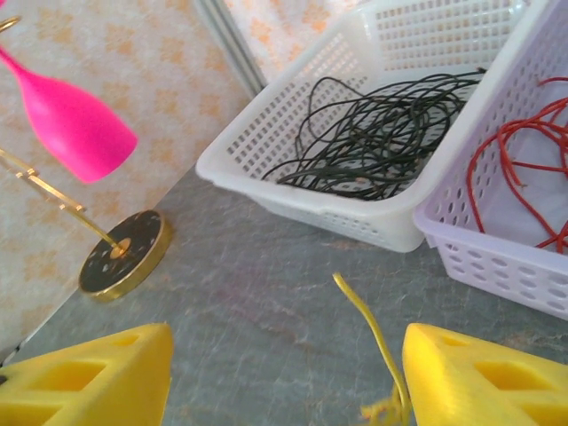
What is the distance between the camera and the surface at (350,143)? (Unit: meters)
Around 0.424 meters.
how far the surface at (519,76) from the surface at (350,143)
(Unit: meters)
Close to 0.187 meters.
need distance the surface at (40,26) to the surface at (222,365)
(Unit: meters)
About 0.550 meters apart.
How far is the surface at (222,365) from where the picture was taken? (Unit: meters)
It's roughly 0.318 meters from the lens.
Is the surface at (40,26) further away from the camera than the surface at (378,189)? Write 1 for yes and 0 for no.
1
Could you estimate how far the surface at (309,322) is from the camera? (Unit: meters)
0.307 meters from the camera.
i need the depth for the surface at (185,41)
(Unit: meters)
Roughly 0.665 meters from the viewpoint.
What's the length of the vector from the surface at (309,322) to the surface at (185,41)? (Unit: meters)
About 0.596 meters apart.
